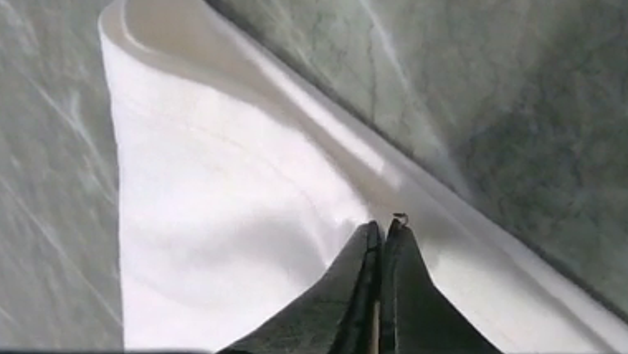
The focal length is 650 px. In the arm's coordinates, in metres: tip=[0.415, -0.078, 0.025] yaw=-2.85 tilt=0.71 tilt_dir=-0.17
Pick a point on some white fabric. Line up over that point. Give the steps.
White fabric: pixel (250, 177)
Where the gripper would land: (410, 222)
Gap right in the image ≈ -0.055 m
Gap up in the image ≈ -0.008 m (measured in the arm's xy plane; from this camera angle, the point appears above the landing spot)
Image right, in the arm's axes = (cos(yaw), sin(yaw)) = (cos(-2.85), sin(-2.85)) = (-0.958, -0.287)
Image up, in the arm's axes = (-sin(yaw), cos(yaw)) = (0.287, -0.958)
Move = gap right · image right + gap up · image up = -0.055 · (-0.958, -0.287) + (-0.008) · (0.287, -0.958) = (0.050, 0.023) m
New position = tip + move = (0.415, -0.078) + (0.050, 0.023) = (0.465, -0.055) m
Distance to move = √(0.050² + 0.023²) = 0.055 m
Lined up before moving (within 0.02 m)? 0.055 ≥ 0.02, so no
